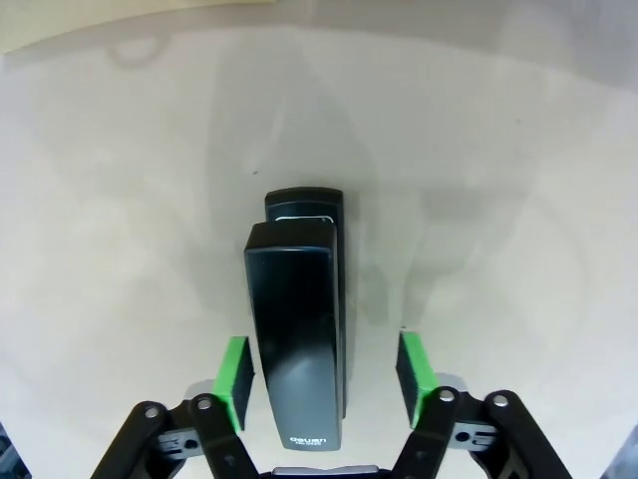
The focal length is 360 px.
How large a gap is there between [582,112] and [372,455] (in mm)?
219

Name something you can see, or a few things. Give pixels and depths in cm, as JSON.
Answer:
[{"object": "black stapler", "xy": [294, 330], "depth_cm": 10.7}]

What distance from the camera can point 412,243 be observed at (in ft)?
0.51

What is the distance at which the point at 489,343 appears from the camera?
0.541 ft

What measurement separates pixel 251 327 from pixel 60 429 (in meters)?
0.22

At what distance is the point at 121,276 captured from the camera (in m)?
0.17

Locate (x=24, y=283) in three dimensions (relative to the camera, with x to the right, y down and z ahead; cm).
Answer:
(-19.3, 2.4, 18.0)

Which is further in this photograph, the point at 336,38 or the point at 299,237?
the point at 336,38

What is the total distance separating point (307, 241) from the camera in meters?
0.10

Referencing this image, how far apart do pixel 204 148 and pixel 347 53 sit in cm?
7.3

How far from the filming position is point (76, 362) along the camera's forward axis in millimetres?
194

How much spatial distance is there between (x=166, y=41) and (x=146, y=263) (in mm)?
108

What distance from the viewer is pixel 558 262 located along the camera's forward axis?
0.15 metres

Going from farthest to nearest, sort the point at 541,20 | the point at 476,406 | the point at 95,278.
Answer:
the point at 95,278
the point at 541,20
the point at 476,406

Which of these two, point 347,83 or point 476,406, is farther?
point 347,83

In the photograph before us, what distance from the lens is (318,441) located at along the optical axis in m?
0.13

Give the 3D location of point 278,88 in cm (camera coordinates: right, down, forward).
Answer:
(-1.7, -6.5, 13.9)

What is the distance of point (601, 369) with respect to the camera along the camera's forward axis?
166mm
